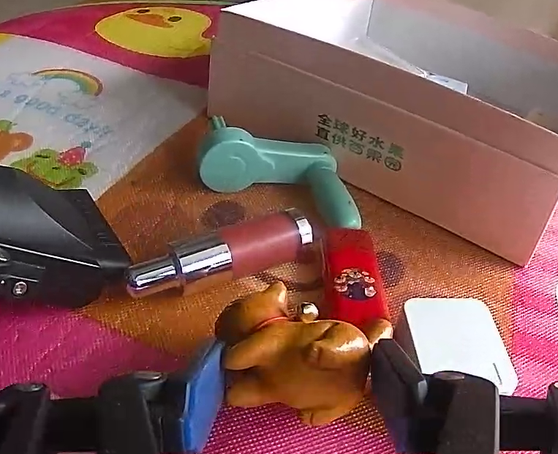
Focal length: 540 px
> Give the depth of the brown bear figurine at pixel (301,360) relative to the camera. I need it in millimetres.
around 129 millimetres
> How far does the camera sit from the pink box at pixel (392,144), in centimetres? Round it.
around 25 centimetres
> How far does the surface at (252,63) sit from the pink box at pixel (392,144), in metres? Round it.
around 0.09 metres
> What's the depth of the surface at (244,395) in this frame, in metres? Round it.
around 0.13 metres
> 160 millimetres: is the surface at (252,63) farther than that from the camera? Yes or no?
yes
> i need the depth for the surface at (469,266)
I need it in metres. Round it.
around 0.24 metres
